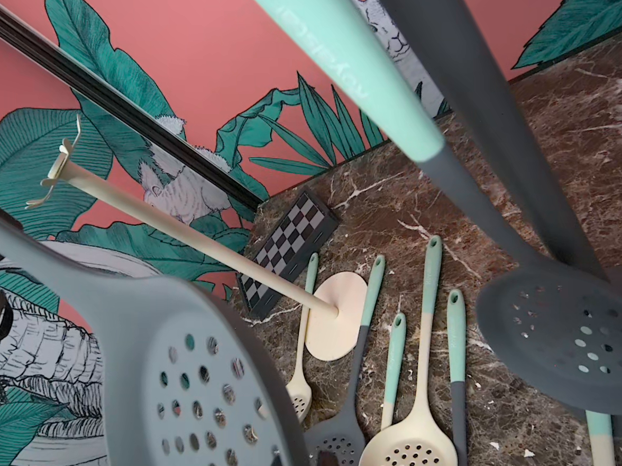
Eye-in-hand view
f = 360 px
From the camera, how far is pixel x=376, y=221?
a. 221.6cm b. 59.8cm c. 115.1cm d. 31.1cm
b. 59.8cm
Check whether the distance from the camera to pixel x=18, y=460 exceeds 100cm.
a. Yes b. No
b. No
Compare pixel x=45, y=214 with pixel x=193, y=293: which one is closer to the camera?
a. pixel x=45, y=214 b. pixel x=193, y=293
b. pixel x=193, y=293
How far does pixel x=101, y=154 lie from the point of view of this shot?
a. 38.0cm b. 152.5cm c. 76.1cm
c. 76.1cm
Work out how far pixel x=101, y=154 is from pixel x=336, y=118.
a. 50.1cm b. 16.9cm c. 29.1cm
a. 50.1cm
